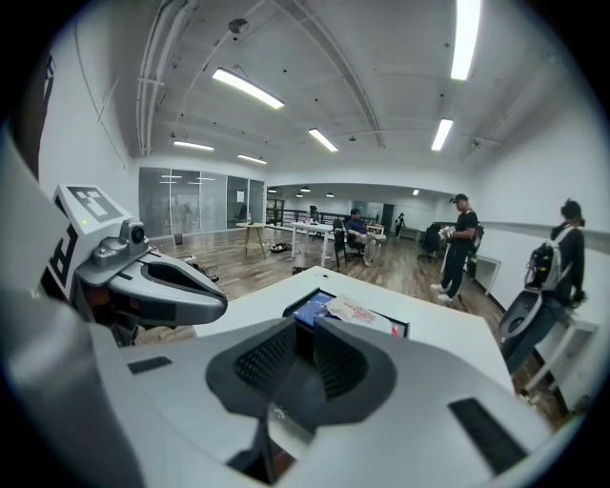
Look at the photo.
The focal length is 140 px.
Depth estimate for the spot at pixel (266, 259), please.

2.82 m

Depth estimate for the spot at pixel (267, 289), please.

0.49 m

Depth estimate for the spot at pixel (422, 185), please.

3.15 m

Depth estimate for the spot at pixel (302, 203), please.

5.75 m

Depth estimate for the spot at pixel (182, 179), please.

3.47 m

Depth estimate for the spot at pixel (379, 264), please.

3.03 m

